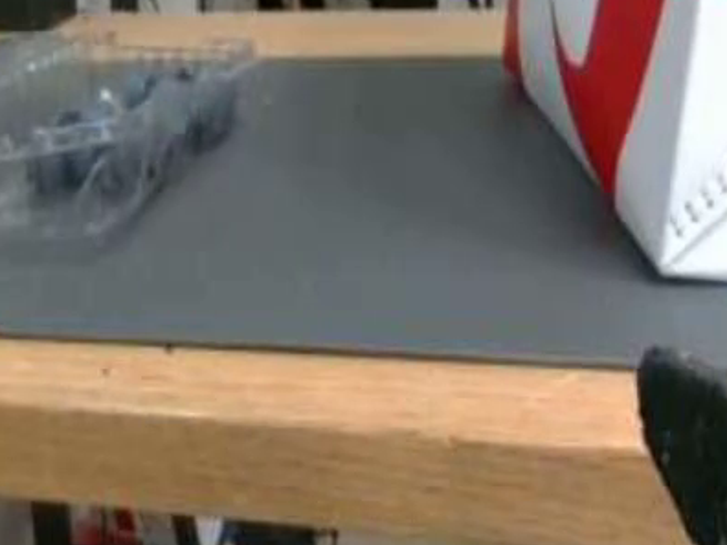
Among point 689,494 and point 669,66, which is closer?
point 689,494

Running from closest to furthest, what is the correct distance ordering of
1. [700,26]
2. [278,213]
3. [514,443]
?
[514,443] < [700,26] < [278,213]

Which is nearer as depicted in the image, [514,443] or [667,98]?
[514,443]

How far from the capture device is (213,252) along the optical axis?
30.3cm

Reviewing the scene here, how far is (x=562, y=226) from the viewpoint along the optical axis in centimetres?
33.0

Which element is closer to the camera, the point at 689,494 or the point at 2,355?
the point at 689,494

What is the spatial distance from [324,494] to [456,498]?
3.1 cm

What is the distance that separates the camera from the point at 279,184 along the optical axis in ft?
1.217

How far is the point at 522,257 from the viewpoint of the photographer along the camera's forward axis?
0.999ft

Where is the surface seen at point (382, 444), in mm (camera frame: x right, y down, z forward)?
(4, 30, 213)

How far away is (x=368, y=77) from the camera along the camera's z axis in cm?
56.0

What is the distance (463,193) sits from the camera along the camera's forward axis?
36.3cm

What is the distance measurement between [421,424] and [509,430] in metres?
0.020

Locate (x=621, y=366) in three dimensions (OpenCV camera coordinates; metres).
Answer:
(0.064, 0.018, 0.243)

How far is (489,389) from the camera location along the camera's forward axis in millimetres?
231

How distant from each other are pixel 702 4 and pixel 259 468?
0.515 ft

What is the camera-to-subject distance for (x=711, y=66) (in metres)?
0.274

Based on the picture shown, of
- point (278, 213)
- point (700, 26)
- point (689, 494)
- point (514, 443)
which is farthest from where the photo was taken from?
point (278, 213)

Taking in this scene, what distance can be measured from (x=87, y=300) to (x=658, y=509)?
161 millimetres

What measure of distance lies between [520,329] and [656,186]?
0.064 metres

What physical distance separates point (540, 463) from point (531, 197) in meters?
0.158

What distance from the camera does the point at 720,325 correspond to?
0.264 meters

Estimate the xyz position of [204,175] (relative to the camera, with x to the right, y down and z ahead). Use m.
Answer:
(-0.068, -0.031, 0.381)
